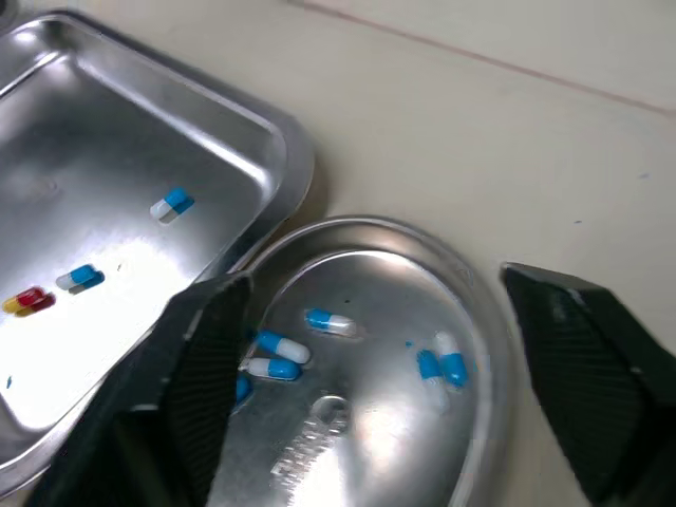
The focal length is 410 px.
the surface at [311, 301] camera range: 17.0 cm
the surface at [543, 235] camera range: 16.4 cm
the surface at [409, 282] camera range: 16.0 cm
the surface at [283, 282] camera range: 17.2 cm
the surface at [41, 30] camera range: 30.7 cm
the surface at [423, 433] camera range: 13.9 cm
